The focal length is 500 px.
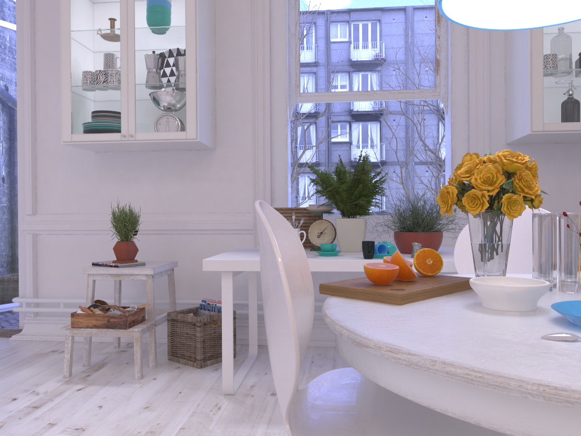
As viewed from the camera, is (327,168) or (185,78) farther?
(327,168)

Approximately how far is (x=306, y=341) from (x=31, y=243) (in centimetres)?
282

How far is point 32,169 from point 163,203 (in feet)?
2.98

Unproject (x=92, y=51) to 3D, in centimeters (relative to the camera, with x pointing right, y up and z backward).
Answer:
(-114, 96, -290)

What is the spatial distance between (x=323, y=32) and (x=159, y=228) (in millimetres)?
1673

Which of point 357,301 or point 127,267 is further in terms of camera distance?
point 127,267

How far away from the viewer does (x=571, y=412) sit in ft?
1.82

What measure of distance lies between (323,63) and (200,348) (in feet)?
6.41

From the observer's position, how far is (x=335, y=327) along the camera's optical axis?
0.86 metres

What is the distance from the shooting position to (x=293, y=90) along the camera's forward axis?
3317mm

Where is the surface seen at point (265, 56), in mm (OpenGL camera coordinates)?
(-161, 1027, -3200)

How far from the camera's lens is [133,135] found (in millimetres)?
2883

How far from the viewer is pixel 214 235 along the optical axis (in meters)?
3.24

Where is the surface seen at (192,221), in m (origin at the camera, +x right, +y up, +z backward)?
(-0.63, -0.02, -3.24)

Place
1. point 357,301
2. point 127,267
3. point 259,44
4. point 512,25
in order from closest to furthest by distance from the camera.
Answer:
point 357,301
point 512,25
point 127,267
point 259,44

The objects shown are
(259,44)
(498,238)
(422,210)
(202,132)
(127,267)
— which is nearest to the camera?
(498,238)

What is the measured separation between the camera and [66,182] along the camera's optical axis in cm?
334

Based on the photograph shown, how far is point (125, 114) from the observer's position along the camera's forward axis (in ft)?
9.47

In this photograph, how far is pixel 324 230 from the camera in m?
2.72

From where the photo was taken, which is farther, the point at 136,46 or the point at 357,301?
the point at 136,46

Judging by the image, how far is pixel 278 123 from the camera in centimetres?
323

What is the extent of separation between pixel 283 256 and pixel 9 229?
3.95 m

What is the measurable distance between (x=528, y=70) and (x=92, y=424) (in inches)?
106
